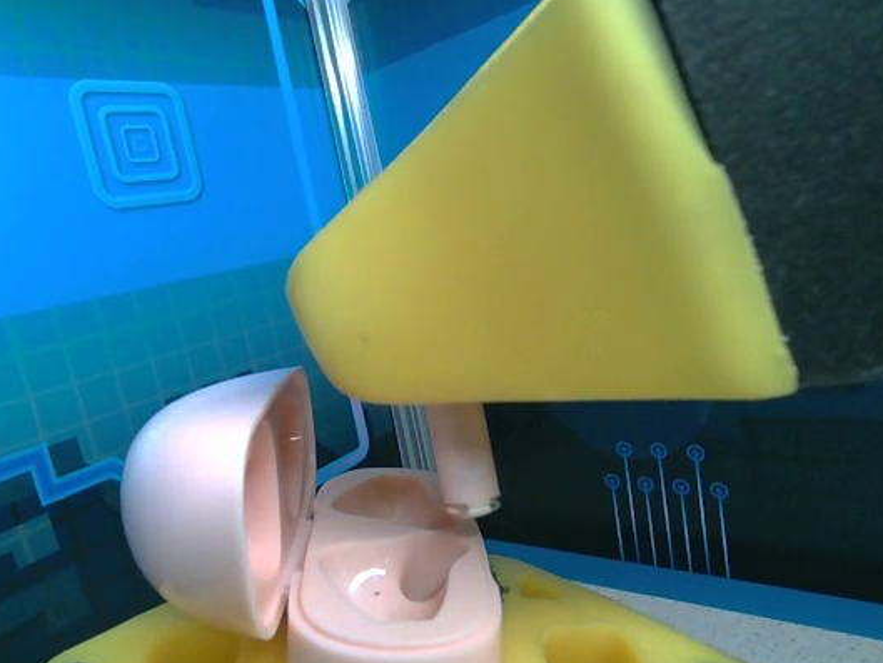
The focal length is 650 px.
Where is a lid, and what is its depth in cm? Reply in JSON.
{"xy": [209, 495], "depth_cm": 5.5}
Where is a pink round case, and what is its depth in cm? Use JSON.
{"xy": [388, 652], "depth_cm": 5.2}
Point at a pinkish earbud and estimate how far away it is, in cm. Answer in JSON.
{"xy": [463, 463], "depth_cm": 7.5}
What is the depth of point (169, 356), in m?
0.625
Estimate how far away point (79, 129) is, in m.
0.569
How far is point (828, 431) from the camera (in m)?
0.569
